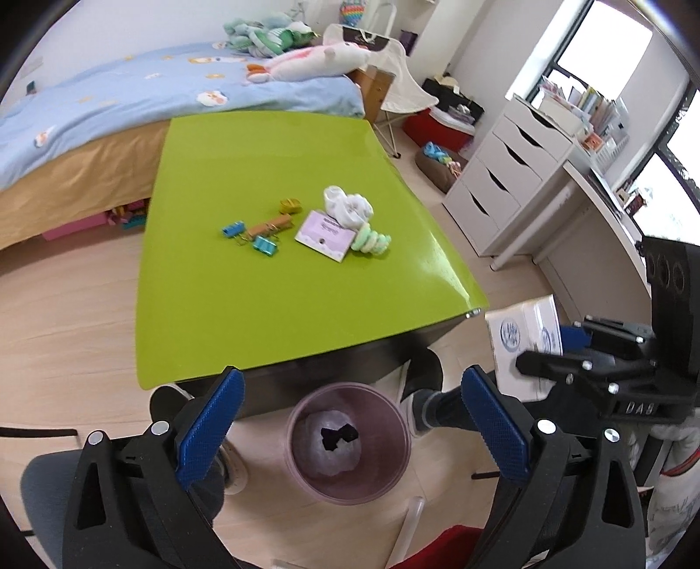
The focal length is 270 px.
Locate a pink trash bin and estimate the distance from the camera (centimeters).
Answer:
(348, 442), 53.6 centimeters

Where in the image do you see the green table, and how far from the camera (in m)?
(280, 307), 0.273 m

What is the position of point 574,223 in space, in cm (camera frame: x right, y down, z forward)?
(117.0, -38.5, 102.7)

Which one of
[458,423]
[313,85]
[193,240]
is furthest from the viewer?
[313,85]

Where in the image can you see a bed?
(110, 127)

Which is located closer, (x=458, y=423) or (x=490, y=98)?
(x=458, y=423)

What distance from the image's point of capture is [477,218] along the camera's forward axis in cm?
108.6

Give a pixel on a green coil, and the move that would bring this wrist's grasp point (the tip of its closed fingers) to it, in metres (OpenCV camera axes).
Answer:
(372,239), offset (0.024, -0.106, 0.197)

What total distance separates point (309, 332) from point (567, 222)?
1487 millimetres

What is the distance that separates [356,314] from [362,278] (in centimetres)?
5.2

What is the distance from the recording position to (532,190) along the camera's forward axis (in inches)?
31.61

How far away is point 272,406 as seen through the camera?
1.610 ft

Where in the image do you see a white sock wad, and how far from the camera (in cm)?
[348,206], 32.4 cm

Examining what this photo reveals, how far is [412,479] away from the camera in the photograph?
55.3cm

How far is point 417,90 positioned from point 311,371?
1550 millimetres

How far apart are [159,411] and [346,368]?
424 mm

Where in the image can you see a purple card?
[324,234]

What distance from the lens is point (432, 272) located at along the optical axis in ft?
1.228

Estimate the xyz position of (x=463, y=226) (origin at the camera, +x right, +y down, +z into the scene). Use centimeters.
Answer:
(51.9, -33.2, 116.5)

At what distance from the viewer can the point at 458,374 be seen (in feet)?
2.526

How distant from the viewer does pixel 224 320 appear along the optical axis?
0.805ft

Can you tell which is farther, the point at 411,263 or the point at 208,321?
the point at 411,263

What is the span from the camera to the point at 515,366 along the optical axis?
0.148m
